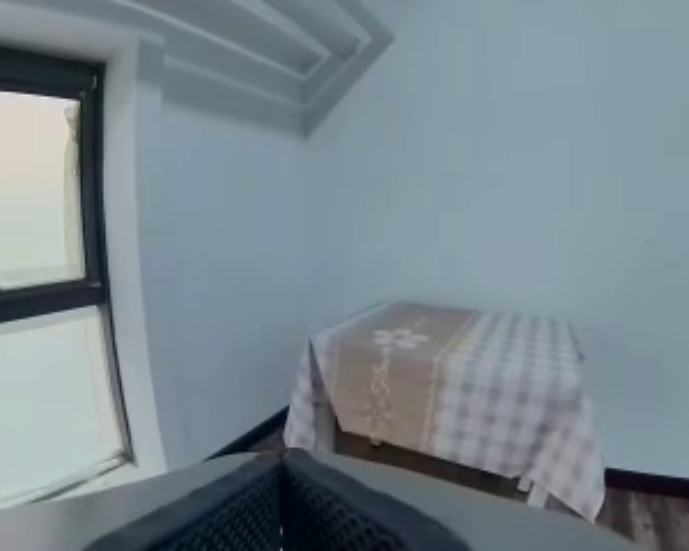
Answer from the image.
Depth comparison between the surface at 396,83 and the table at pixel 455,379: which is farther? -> the surface at 396,83
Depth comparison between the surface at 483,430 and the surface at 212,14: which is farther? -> the surface at 212,14
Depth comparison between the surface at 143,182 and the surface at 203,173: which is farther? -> the surface at 203,173
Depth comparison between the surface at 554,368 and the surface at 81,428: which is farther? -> the surface at 81,428
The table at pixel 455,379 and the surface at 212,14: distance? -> approx. 1567 mm
